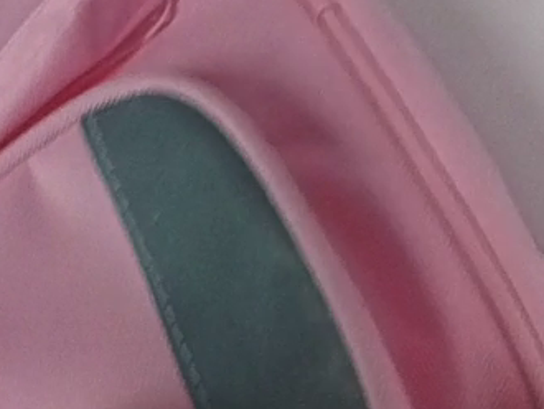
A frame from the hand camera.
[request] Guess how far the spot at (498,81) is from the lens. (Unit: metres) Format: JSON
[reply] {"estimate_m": 0.226}
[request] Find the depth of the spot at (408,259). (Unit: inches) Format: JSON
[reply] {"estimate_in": 4.1}
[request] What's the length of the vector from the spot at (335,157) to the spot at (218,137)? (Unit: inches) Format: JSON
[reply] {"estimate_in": 1.0}
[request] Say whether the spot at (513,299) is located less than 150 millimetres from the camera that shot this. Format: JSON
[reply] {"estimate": true}
